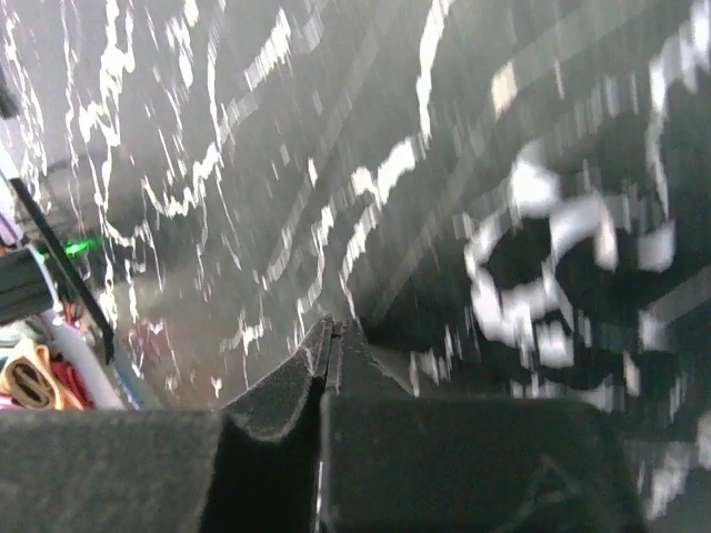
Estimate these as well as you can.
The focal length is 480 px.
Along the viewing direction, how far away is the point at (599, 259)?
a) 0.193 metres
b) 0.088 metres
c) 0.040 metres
b
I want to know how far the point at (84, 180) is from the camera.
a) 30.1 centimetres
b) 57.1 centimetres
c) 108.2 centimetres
a
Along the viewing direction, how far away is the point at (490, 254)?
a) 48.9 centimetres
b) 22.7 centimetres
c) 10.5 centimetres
c
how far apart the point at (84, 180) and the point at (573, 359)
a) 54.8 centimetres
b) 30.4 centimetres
b
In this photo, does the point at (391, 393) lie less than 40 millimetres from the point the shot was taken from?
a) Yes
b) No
b
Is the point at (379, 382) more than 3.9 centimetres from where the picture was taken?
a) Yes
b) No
a
